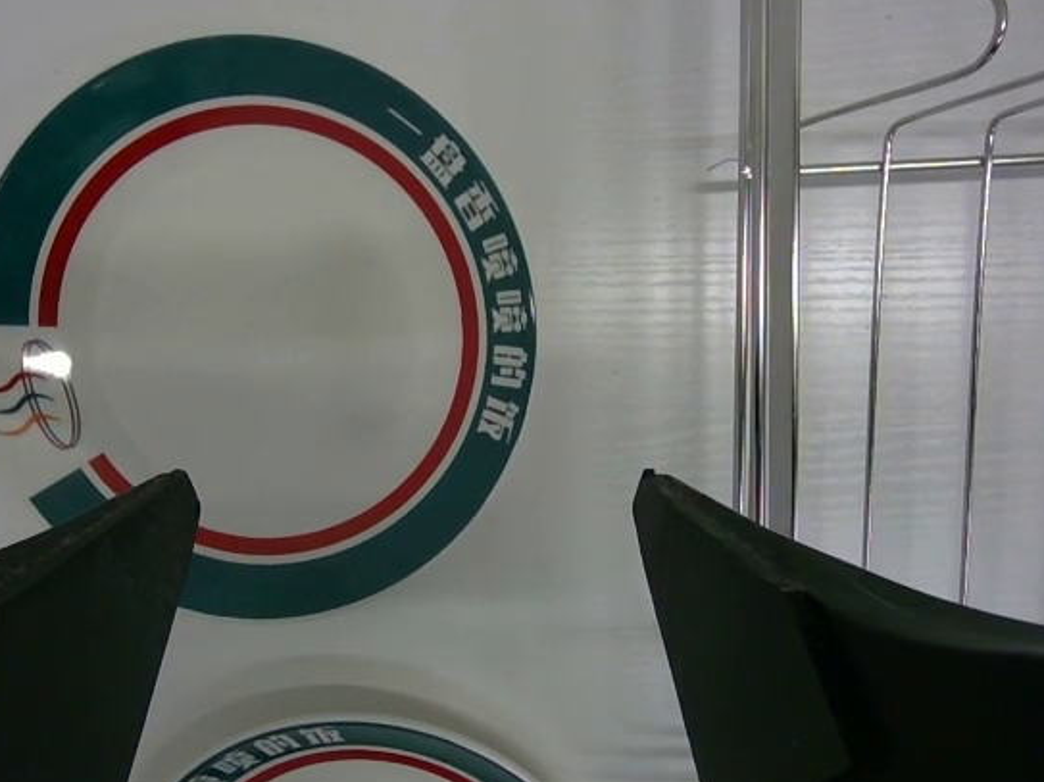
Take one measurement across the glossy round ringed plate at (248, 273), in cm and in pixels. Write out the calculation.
True size ≈ 19.7 cm
Opposite edges: (8, 167), (498, 473)
Size in the image = √((498 − 8)² + (473 − 167)²) = 578 px
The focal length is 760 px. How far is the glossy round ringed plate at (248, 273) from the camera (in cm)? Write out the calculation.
Distance from the camera = focal length × true size / size in the image = 760 × 19.7 / 578 = 25.9 cm
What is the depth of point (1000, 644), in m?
0.061
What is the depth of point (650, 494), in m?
0.138
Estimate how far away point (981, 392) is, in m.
0.252
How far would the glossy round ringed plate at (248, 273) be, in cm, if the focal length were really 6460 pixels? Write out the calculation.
Distance from the camera = focal length × true size / size in the image = 6460 × 19.7 / 578 = 220.2 cm
